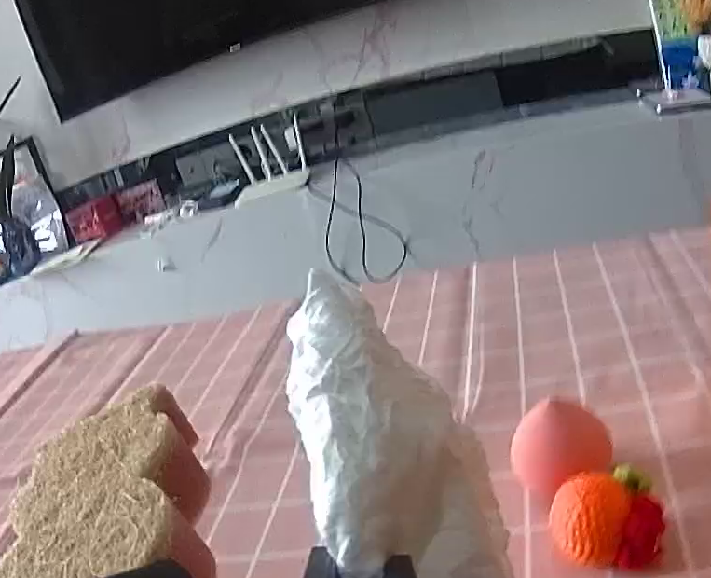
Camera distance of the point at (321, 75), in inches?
72.0

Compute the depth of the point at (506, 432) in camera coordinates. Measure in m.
0.411

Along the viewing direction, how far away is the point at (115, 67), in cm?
182.3

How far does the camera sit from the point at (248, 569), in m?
0.364

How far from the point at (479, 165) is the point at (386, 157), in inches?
9.8

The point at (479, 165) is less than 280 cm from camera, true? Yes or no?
Yes.

